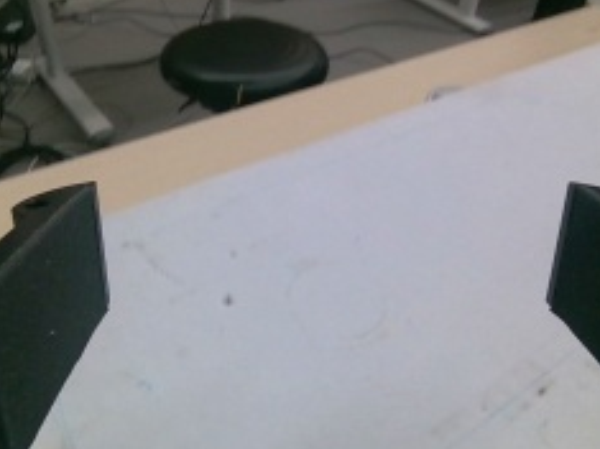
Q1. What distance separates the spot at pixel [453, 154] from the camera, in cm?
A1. approximately 39 cm

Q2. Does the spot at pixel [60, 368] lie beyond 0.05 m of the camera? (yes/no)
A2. yes

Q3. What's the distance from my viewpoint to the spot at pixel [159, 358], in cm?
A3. approximately 25 cm

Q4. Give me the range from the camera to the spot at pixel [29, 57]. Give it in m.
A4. approximately 1.80 m

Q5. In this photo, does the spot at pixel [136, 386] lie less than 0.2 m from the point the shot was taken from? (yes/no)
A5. no

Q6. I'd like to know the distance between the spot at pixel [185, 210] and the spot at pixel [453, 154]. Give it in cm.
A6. approximately 19 cm

